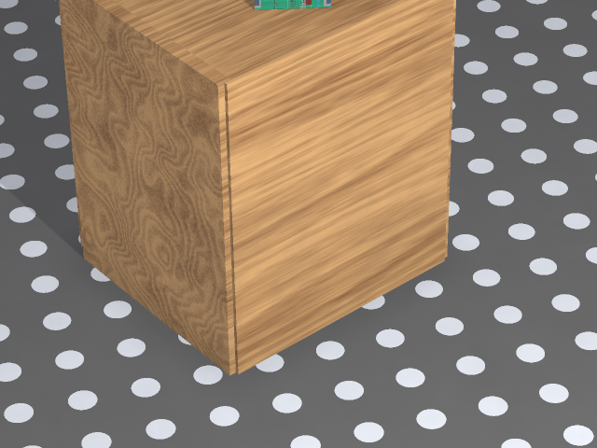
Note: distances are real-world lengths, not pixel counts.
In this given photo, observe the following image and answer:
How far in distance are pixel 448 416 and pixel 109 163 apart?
0.366 metres

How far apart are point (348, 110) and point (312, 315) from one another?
0.667ft

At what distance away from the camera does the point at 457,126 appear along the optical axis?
2.202m

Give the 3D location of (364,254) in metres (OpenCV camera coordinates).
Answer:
(0.058, 0.027, 1.944)

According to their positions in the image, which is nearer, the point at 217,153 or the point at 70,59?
the point at 217,153

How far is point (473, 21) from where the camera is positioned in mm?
2358

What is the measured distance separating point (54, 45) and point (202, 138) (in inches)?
23.46

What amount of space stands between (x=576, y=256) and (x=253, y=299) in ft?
1.104

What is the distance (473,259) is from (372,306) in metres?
0.116

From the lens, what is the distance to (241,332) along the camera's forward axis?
6.173 feet

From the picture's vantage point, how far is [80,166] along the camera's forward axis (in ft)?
6.455

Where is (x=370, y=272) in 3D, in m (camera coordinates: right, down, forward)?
(0.064, 0.043, 1.962)

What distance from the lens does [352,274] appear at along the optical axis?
6.385 ft

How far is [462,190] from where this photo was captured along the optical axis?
2115mm

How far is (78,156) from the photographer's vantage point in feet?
6.438

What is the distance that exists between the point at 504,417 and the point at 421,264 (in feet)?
0.672

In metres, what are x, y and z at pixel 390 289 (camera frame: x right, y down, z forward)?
(0.083, 0.059, 1.994)

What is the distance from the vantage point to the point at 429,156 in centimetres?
194.0

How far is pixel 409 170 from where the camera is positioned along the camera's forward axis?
75.97 inches
